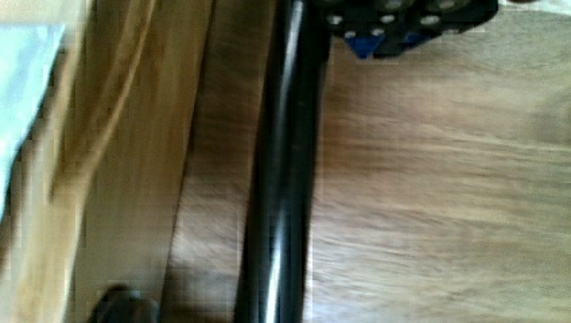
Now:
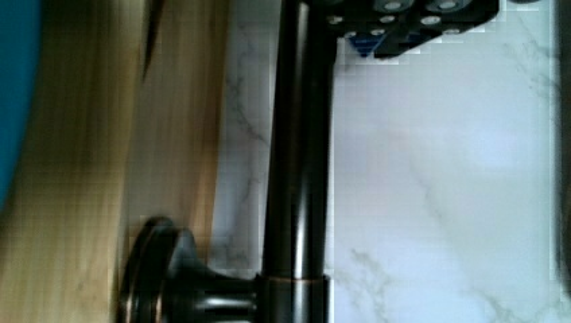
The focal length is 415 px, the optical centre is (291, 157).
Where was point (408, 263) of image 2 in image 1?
out of view
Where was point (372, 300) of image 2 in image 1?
out of view
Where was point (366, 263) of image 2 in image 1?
out of view
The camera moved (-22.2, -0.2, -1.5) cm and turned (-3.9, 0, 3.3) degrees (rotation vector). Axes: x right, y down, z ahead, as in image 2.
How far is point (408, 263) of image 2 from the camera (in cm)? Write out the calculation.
Match in image 1: out of view, so can't triangulate
Depth ≈ 23.0 cm
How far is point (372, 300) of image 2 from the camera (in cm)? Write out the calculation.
Match in image 1: out of view, so can't triangulate
Depth ≈ 22.7 cm
